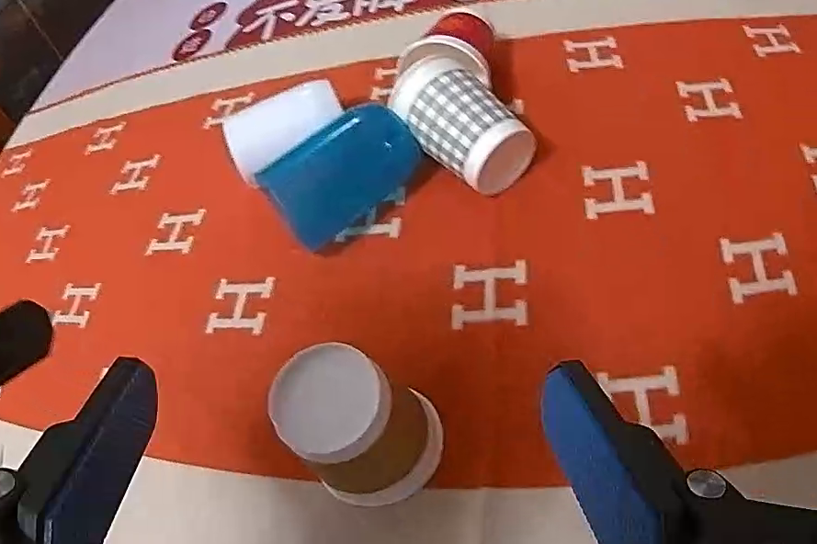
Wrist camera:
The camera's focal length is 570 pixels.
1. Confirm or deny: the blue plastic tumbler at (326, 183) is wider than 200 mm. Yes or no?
No
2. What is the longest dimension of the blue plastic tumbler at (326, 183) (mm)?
108
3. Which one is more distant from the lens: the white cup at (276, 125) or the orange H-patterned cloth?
white cup
